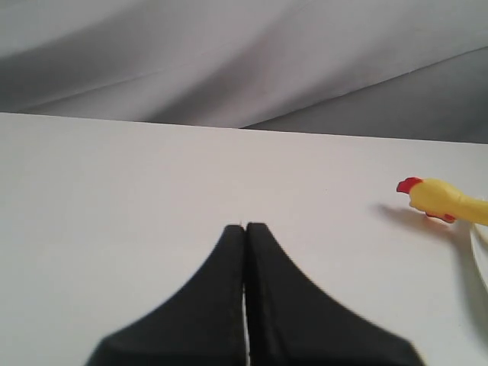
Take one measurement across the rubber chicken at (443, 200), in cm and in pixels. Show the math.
Real size ~ 4.0 cm
Edge pixels: (438, 217), (449, 183)
Size in the image = sqrt((449 - 438)**2 + (217 - 183)**2) = 36 px
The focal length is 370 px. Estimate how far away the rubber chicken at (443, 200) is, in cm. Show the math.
Distance from the camera = focal length * real size / size in the image = 370 * 4.0 / 36 = 41.1 cm
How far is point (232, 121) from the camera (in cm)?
81.9
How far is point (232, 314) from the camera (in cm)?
7.1
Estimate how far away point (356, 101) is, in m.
0.835
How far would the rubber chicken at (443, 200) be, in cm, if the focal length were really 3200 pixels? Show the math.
Distance from the camera = focal length * real size / size in the image = 3200 * 4.0 / 36 = 355.6 cm
